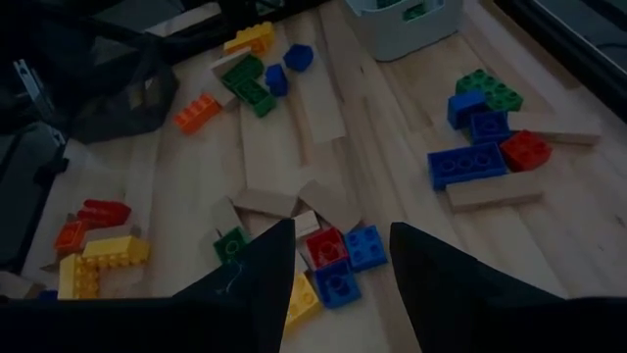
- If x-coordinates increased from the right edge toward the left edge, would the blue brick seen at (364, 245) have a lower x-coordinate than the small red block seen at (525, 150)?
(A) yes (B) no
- (B)
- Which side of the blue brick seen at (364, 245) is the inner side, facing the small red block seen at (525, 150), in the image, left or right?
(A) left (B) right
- (B)
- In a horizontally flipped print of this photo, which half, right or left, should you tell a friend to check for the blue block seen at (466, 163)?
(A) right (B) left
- (B)
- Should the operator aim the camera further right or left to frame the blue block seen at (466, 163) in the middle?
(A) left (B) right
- (B)
